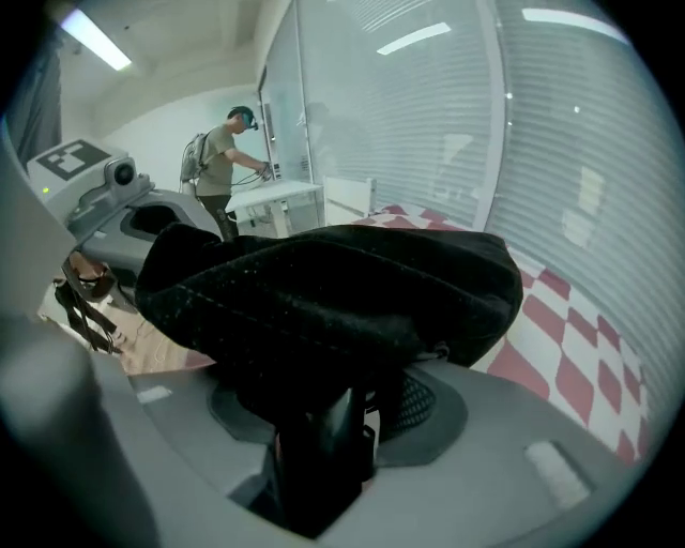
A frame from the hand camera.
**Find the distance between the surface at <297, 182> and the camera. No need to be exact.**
That's 1.22 metres.

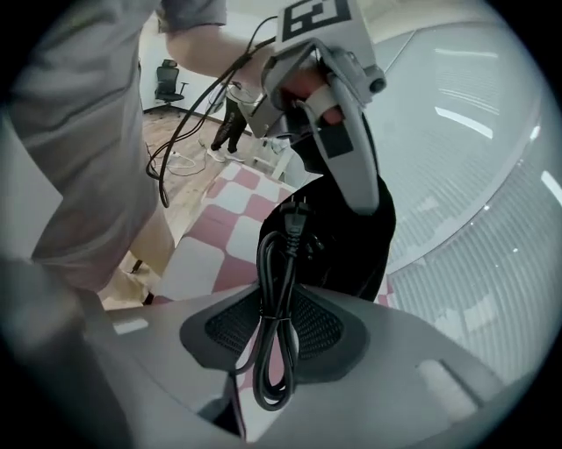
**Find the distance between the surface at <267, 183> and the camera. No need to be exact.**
That's 0.38 metres.

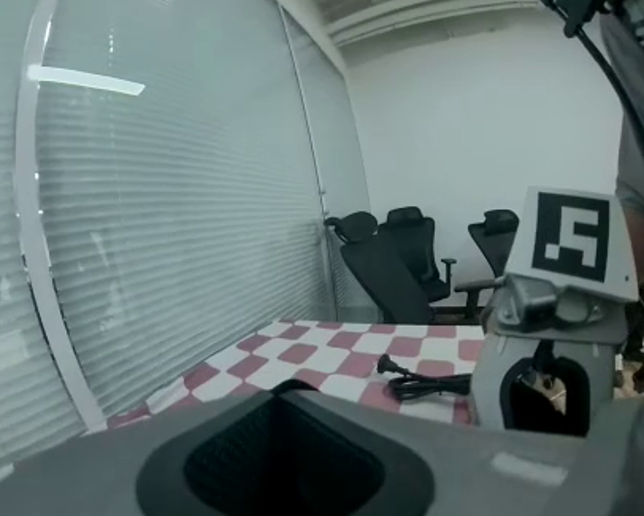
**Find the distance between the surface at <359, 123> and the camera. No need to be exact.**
That's 2.06 metres.

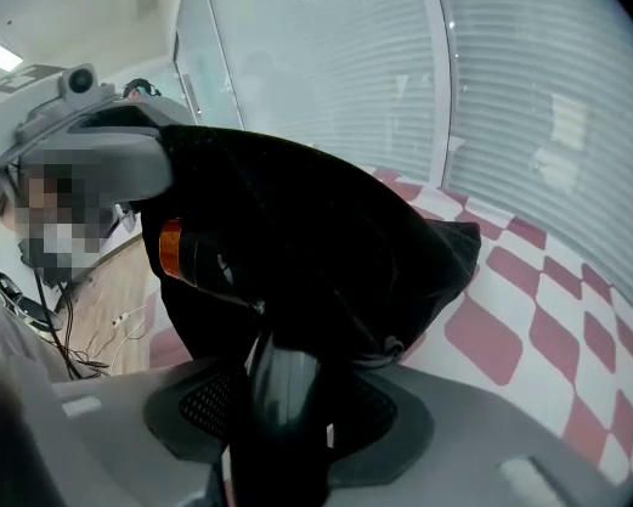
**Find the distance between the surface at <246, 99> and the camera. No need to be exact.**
That's 0.80 metres.

